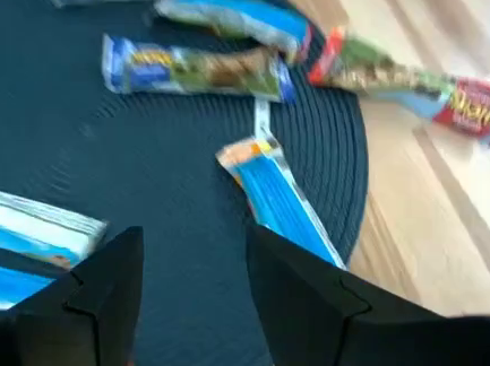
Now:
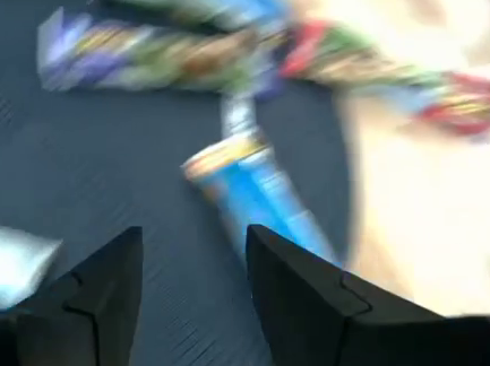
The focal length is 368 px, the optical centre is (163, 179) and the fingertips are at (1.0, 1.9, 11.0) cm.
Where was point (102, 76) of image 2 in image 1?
[155, 82]
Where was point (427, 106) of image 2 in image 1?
[440, 110]
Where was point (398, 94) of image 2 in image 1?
[415, 99]
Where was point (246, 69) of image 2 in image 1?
[271, 78]
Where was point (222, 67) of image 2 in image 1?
[253, 75]
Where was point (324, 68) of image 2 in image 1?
[346, 75]
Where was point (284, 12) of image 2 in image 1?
[309, 29]
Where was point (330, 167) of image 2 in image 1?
[347, 161]
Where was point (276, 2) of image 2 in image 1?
[303, 19]
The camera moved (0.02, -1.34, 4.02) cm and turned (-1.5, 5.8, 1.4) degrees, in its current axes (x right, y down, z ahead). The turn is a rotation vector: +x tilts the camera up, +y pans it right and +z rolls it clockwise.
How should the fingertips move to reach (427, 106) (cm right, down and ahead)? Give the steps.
In image 1: (440, 110)
Lens distortion: small
Corrected for the turn = (440, 110) rotated by (1.5, -5.8, -1.4) degrees = (385, 99)
Parallax in x = 385 - 427 = -42 px
Pixels from centre = 385 - 163 = 222 px
Depth = (focal length * move right - pixels from centre * move ahead) / parallax = (368 * 0.02 - 222 * 4.02) / (-42) = (7.36 - 892.44) / (-42) = -885.08 / (-42) = 21.1 cm
Right of the camera ~ 15.3 cm
Down from the camera ~ -4.3 cm
From the fingertips = (right, down, depth) - fingertips = (15.3, -4.3, 21.1) - (1.0, 1.9, 11.0) = (14.3, -6.2, 10.1) cm
Between the fingers? no
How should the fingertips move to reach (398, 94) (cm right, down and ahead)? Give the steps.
In image 1: (415, 99)
Lens distortion: small
Corrected for the turn = (415, 99) rotated by (1.5, -5.8, -1.4) degrees = (363, 89)
Parallax in x = 363 - 398 = -35 px
Pixels from centre = 363 - 163 = 200 px
Depth = (focal length * move right - pixels from centre * move ahead) / parallax = (368 * 0.02 - 200 * 4.02) / (-35) = (7.36 - 804) / (-35) = -796.64 / (-35) = 22.8 cm
Right of the camera ~ 14.8 cm
Down from the camera ~ -5.4 cm
From the fingertips = (right, down, depth) - fingertips = (14.8, -5.4, 22.8) - (1.0, 1.9, 11.0) = (13.8, -7.3, 11.8) cm
Between the fingers? no
